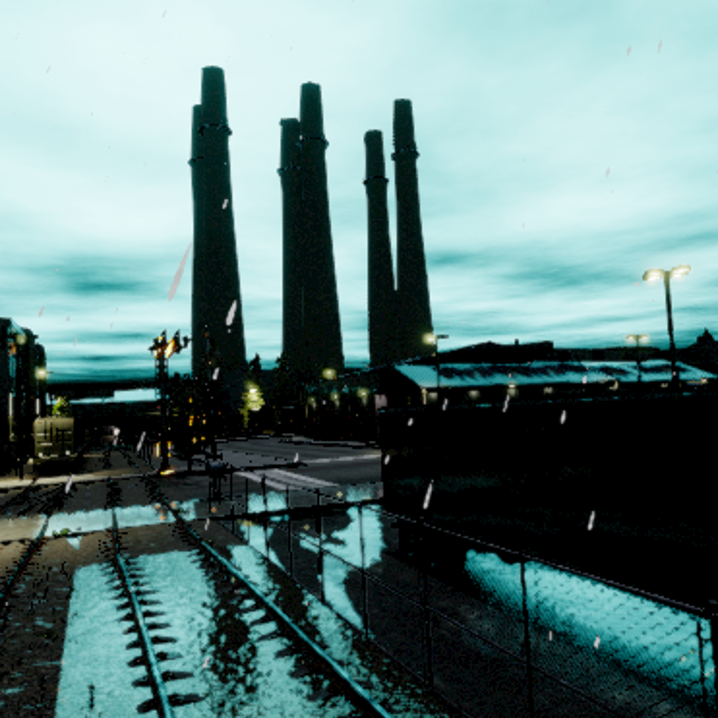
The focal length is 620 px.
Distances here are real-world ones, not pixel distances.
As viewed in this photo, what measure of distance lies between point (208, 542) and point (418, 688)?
10248mm

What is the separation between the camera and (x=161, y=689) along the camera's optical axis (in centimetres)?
738

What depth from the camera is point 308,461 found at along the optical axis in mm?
48937

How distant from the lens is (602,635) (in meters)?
10.1

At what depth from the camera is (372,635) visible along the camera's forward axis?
32.3 feet

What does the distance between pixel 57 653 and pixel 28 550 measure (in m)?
8.01

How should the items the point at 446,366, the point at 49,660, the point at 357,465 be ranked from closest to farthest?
the point at 49,660
the point at 357,465
the point at 446,366

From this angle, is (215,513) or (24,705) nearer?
(24,705)

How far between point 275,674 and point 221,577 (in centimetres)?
553

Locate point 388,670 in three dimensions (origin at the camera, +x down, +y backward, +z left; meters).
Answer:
(4.29, -8.29, -0.39)

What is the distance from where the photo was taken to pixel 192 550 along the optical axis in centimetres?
1634

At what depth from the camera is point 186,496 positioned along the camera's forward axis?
100 ft

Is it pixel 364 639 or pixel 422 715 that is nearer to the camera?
pixel 422 715

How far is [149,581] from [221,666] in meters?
5.50

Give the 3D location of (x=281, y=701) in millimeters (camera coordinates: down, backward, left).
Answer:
(4205, -7399, 944)

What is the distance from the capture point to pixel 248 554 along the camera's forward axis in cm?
1585

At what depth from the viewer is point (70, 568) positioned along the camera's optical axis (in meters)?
15.5

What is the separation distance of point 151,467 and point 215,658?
41.4 m

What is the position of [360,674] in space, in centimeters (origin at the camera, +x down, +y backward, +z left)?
(421, -804, -2)

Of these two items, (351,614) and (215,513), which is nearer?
(351,614)

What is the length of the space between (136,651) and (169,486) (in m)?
27.4

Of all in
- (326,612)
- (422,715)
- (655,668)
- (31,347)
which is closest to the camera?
(422,715)

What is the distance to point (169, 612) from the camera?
1111 cm
